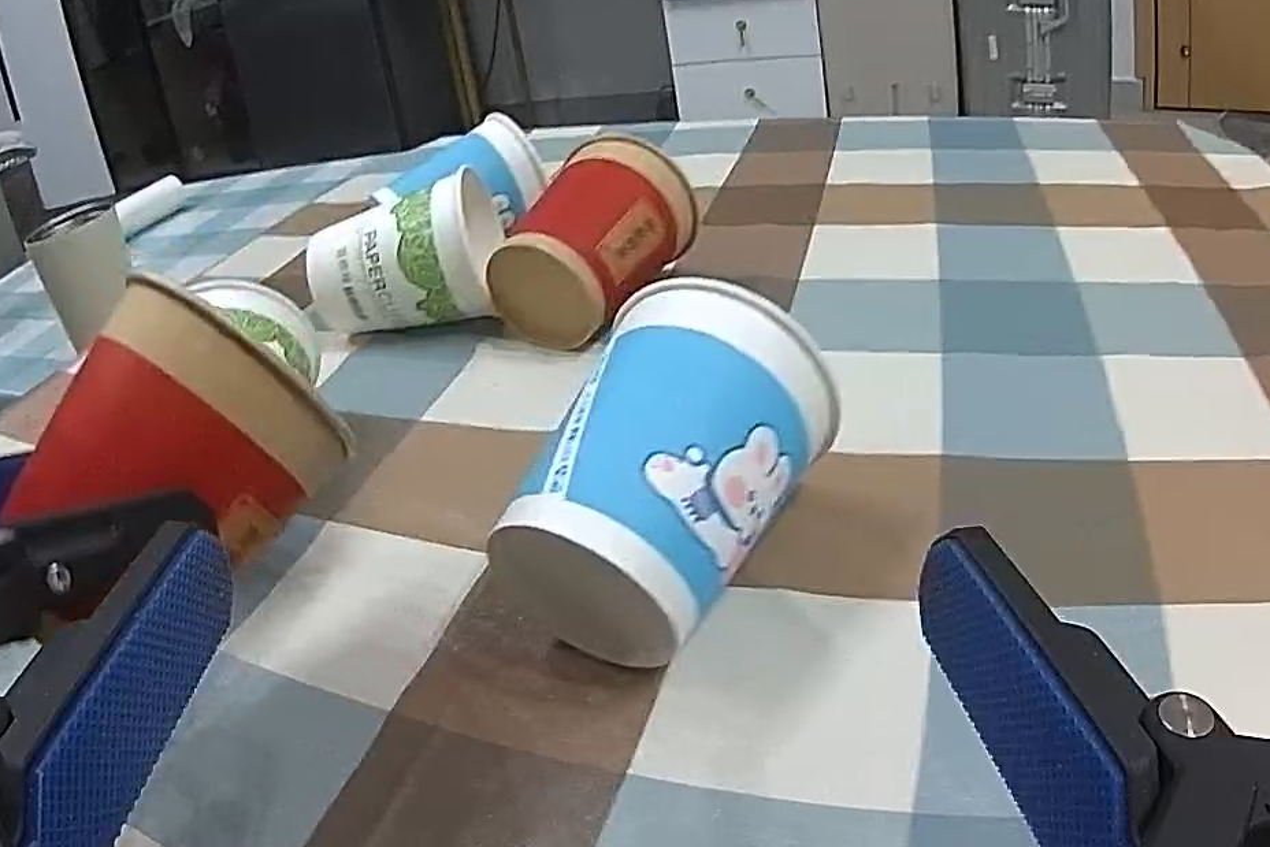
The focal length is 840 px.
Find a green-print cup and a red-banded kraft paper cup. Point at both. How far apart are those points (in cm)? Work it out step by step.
Green-print cup: pixel (403, 263), depth ≈ 36.8 cm
Red-banded kraft paper cup: pixel (175, 398), depth ≈ 17.6 cm
Difference across the image ≈ 4.2 cm
Depth difference = 36.8 - 17.6 = 19.2 cm
Straight-line distance = √(difference across the image² + depth difference²) = √(4.2² + 19.2²) = 19.7 cm
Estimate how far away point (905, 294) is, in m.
0.350
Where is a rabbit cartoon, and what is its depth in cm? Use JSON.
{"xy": [730, 497], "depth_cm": 19.1}
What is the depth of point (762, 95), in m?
1.823
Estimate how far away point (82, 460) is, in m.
0.172
